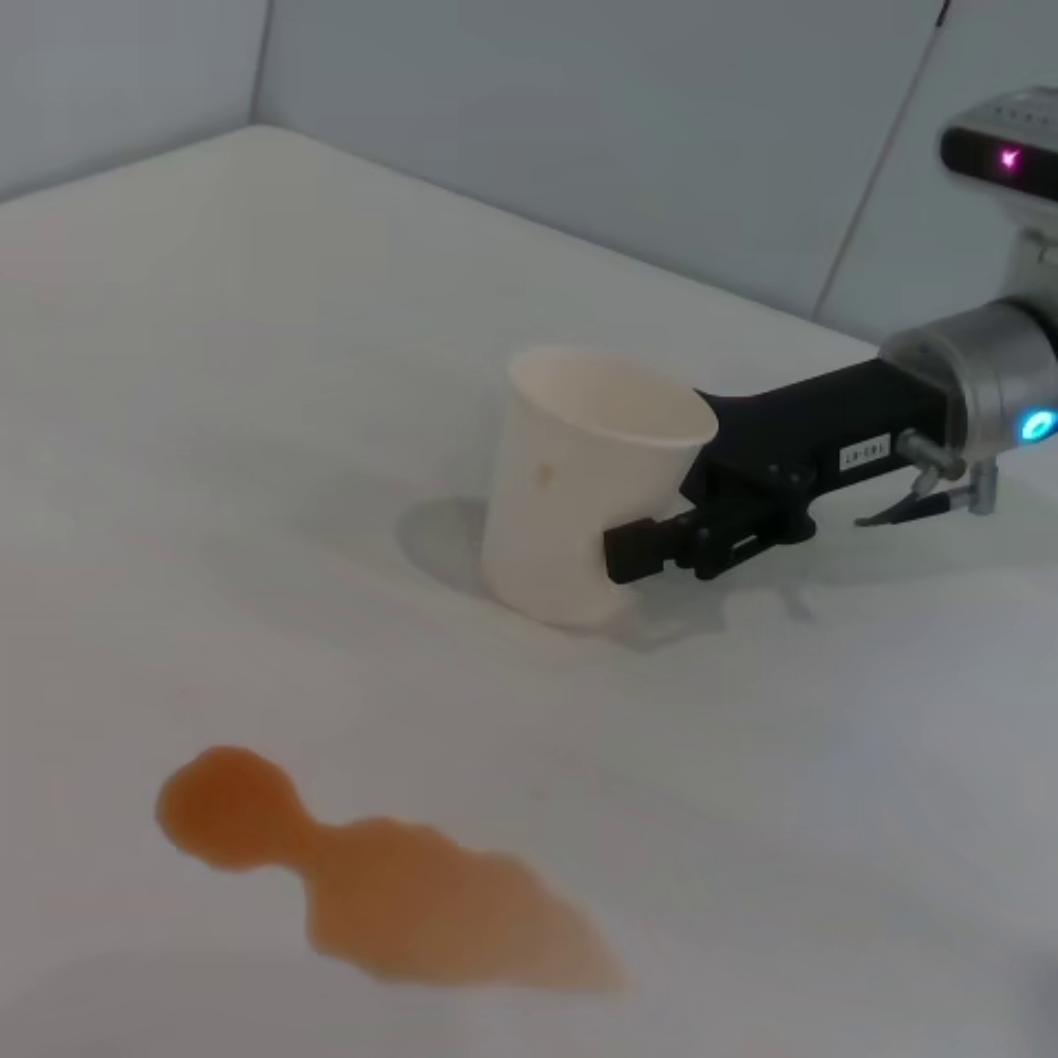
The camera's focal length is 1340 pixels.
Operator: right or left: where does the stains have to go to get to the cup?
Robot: right
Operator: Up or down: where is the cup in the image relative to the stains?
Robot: up
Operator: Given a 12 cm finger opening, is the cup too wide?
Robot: No.
